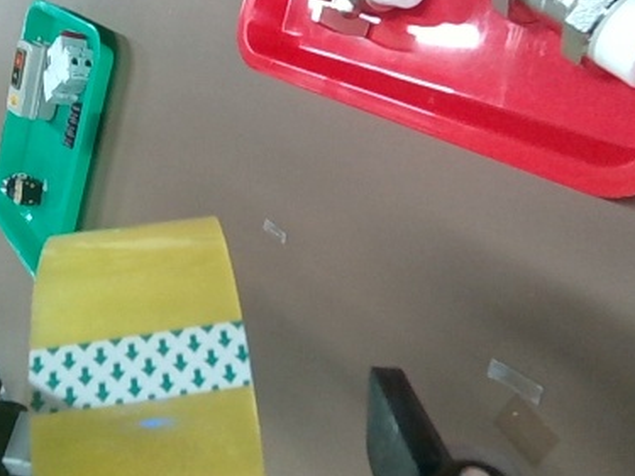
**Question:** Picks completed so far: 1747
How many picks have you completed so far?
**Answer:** I have completed 1747 picks so far.

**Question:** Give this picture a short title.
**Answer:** Two trays and a yellow object

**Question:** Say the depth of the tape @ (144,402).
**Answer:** It's roughly 0.162 m from the lens.

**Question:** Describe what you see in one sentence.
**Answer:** A shiny curved yellow object with a patterned white band sits on a brownish-grey surface, with a green tray and a red tray holding assorted parts nearby.

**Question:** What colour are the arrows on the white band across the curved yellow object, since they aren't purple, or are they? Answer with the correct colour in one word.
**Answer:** Green

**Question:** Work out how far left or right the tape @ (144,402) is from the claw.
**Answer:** About 0.009 m to the left.

